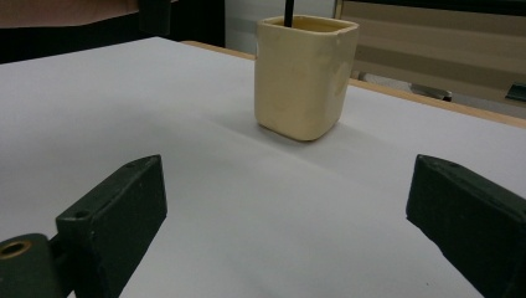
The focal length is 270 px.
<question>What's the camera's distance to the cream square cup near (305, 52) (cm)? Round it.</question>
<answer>Roughly 23 cm.</answer>
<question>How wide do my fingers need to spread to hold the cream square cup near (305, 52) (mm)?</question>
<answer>Maybe 93 mm.</answer>
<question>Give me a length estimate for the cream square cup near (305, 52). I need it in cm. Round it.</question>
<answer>Probably 13 cm.</answer>
